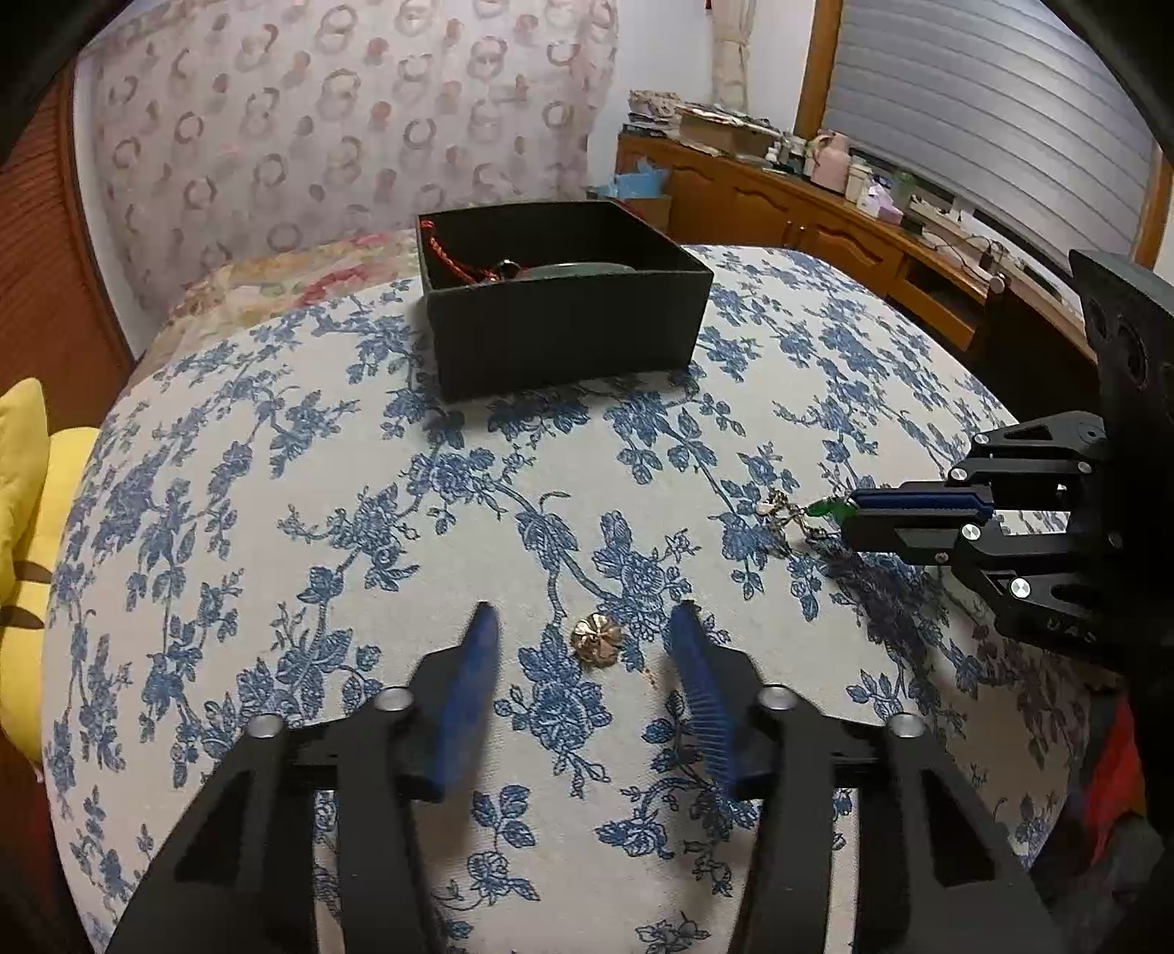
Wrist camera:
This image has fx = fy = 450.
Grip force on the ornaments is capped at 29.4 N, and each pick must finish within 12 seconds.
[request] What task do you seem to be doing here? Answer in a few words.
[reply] Picking up small ornaments
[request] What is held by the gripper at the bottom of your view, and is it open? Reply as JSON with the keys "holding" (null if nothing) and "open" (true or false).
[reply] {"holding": null, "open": true}
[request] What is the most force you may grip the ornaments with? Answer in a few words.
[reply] At most 29.4 N
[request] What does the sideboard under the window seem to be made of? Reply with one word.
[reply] Wood
